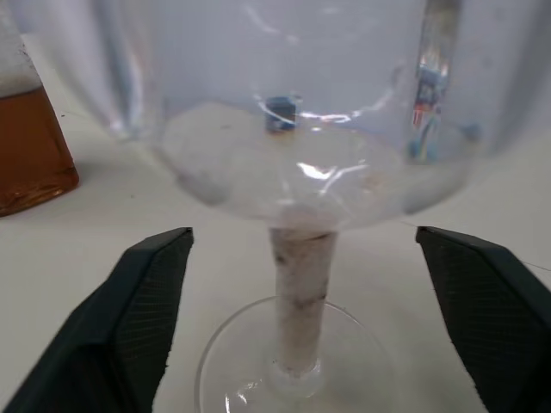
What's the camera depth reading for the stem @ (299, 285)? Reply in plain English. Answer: The depth at the stem @ (299, 285) is 80 millimeters.
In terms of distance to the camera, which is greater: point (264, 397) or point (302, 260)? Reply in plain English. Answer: Comparing how far point (264, 397) and point (302, 260) are from the camera, the farther is point (264, 397).
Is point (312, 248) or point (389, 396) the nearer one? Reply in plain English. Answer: In the comparison between point (312, 248) and point (389, 396), the closer to the camera is point (312, 248).
